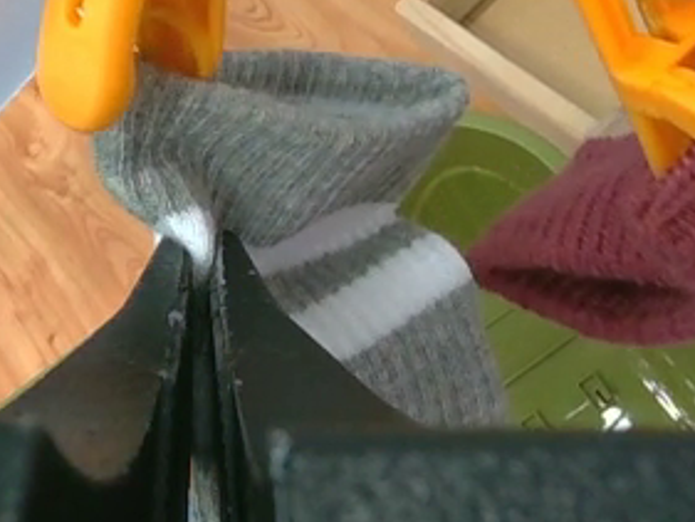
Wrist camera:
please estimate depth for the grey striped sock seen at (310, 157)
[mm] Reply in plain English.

Looking through the camera, the grey striped sock seen at (310, 157) is about 148 mm away.

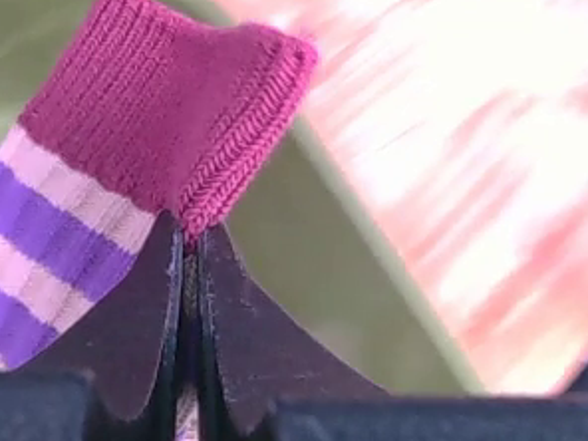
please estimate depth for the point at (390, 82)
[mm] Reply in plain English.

Looking through the camera, the point at (390, 82) is about 519 mm away.

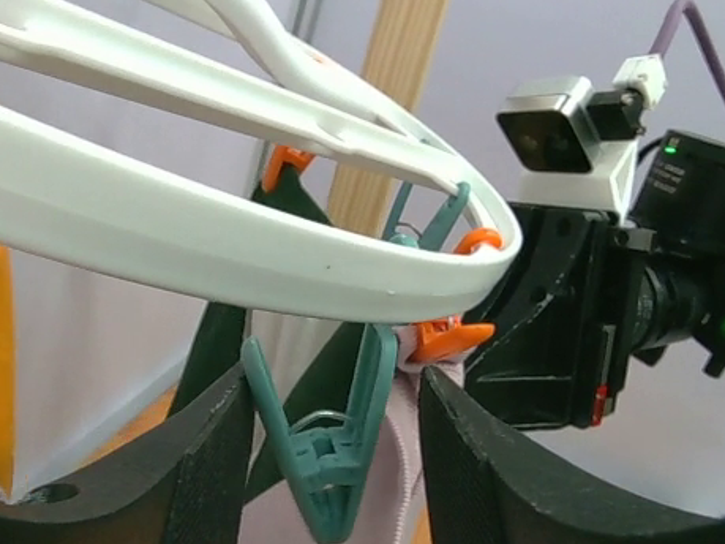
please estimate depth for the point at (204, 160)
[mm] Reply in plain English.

Looking through the camera, the point at (204, 160) is about 713 mm away.

